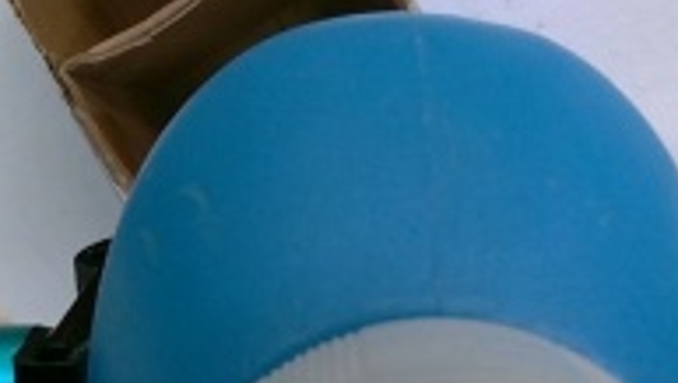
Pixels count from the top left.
In this picture, how far from the camera is the point at x=616, y=54? In inches, please.
Around 15.4 inches.
Find the real distance, not the image one, between the point at x=616, y=65 and the point at x=532, y=19. In inches, please.
Around 1.9 inches.
From the camera, how far is the point at x=616, y=65? In inches, please.
Around 15.4 inches.
